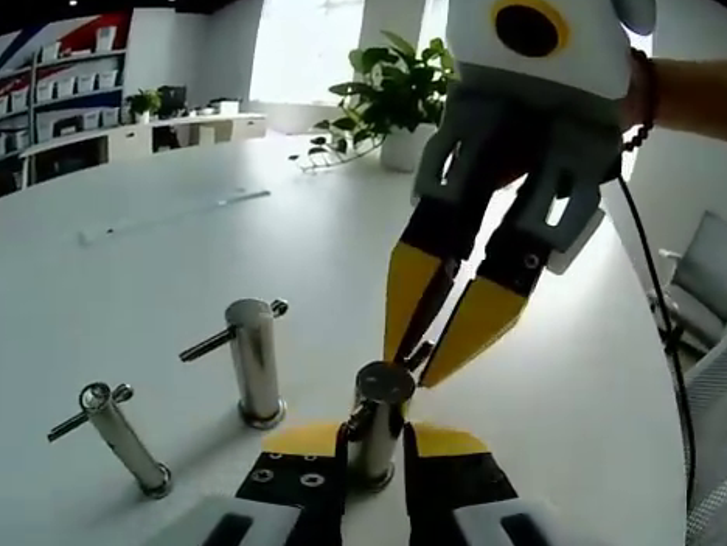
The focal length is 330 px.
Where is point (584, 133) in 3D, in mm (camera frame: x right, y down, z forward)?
(91, -58, 105)

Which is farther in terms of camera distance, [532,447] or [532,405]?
[532,405]

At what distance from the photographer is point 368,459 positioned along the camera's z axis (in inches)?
4.54

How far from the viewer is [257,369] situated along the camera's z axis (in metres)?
0.13

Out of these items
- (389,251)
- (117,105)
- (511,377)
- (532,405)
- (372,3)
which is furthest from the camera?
(117,105)

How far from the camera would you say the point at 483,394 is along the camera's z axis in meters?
0.19

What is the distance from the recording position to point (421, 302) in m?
0.12

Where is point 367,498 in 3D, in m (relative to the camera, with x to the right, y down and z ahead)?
(0.001, 0.101, 0.122)

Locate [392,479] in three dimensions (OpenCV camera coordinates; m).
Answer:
(0.013, 0.097, 0.132)

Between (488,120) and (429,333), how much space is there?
0.516ft

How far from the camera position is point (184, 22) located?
3.55m

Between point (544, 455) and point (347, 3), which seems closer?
point (544, 455)

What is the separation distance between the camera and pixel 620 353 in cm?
23.3

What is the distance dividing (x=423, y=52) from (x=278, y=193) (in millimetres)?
537

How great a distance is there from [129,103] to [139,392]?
11.619ft

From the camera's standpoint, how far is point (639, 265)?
1.77 metres

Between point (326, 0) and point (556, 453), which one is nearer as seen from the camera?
point (556, 453)

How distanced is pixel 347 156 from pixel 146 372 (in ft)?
2.59

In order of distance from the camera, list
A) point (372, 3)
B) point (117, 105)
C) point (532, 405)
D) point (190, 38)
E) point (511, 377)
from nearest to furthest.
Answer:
1. point (532, 405)
2. point (511, 377)
3. point (372, 3)
4. point (117, 105)
5. point (190, 38)

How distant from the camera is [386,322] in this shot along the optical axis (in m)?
0.13

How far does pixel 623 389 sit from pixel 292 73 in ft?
13.51

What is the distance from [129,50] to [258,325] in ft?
18.41

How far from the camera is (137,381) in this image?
15.4 centimetres
